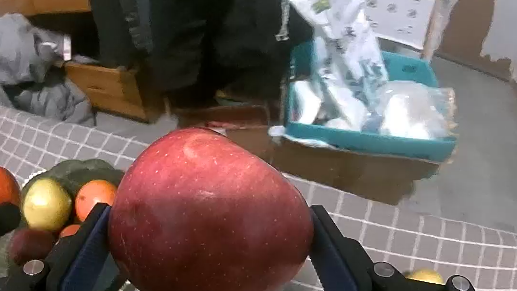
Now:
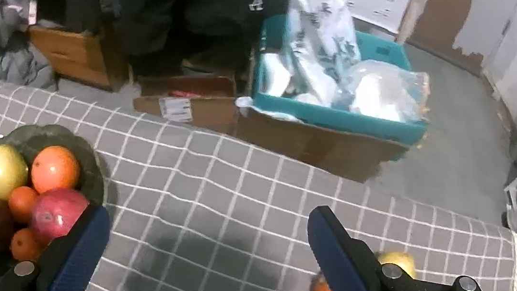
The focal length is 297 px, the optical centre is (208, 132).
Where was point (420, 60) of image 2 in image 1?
[448, 73]
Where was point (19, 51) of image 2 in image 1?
[56, 86]
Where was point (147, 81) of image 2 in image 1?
[183, 113]
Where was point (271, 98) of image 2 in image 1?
[303, 125]
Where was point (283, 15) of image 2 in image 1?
[309, 42]
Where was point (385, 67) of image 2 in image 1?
[411, 86]
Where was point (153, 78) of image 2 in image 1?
[189, 110]
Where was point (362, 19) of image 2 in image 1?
[387, 39]
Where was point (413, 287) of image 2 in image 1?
on the gripper
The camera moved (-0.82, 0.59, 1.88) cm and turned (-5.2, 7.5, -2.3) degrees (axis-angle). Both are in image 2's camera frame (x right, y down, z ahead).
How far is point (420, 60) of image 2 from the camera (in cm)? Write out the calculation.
Same point in image 1: (448, 73)
Lens distortion: too large to triangulate
Estimated depth ≈ 124.3 cm
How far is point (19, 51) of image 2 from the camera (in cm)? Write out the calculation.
Same point in image 1: (56, 86)
Lens distortion: too large to triangulate
Estimated depth ≈ 81.1 cm
